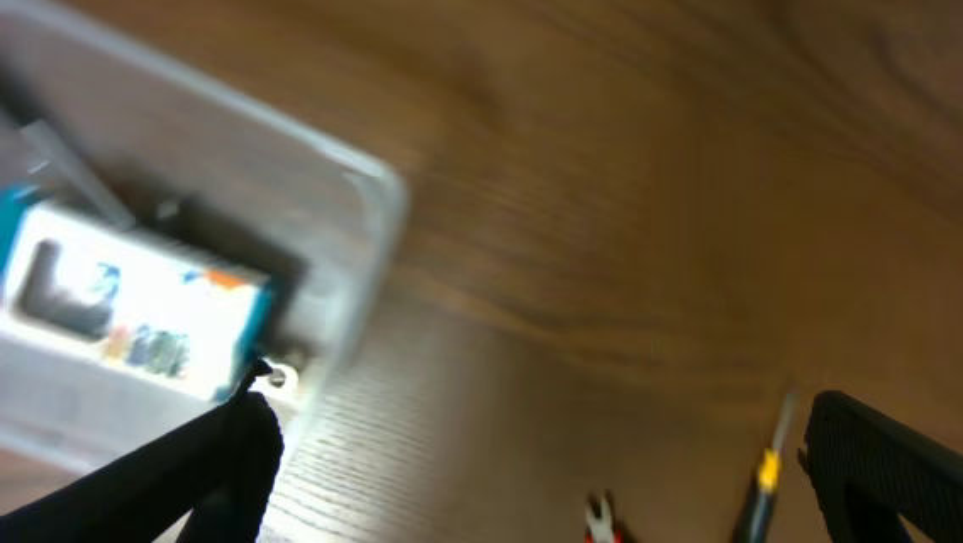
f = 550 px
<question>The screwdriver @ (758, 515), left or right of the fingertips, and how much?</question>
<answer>Around 15.3 centimeters right.</answer>
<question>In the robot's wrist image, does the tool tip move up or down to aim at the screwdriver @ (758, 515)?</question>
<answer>Go down to aim at the screwdriver @ (758, 515).</answer>
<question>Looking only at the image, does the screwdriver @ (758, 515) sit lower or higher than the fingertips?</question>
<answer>In the image, the screwdriver @ (758, 515) appears lower than the fingertips.</answer>
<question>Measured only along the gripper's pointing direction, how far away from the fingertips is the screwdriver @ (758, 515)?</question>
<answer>19.5 centimeters forward.</answer>
